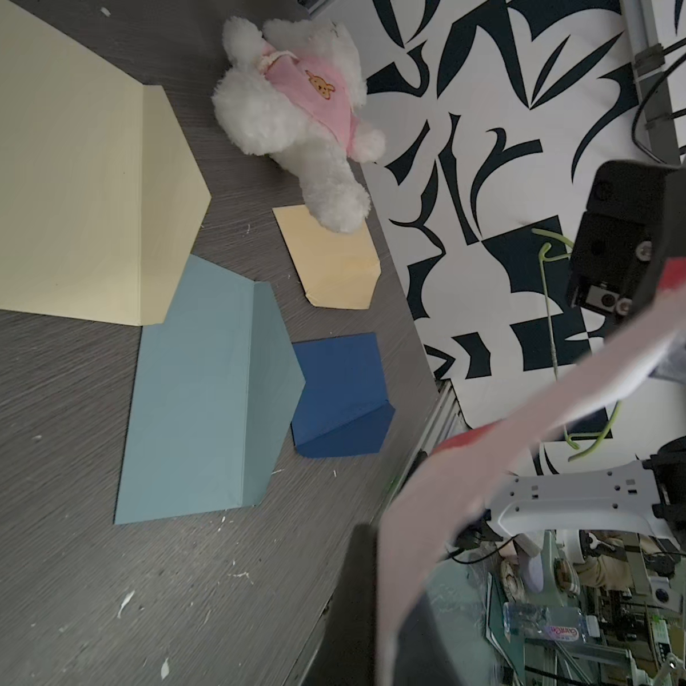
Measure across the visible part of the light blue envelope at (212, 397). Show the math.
Real size ~ 14.5 cm
Opposite edges: (134, 386), (294, 410)
Size in pixels = sqrt((294 - 134)**2 + (410 - 386)**2) = 162 px
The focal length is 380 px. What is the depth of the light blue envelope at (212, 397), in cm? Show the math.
Depth = focal length * real size / size in pixels = 380 * 14.5 / 162 = 34.0 cm
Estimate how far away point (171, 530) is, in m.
0.306
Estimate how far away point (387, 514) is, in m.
0.092
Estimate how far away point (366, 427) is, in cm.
53.9
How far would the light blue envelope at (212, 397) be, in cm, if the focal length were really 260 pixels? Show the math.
Depth = focal length * real size / size in pixels = 260 * 14.5 / 162 = 23.3 cm
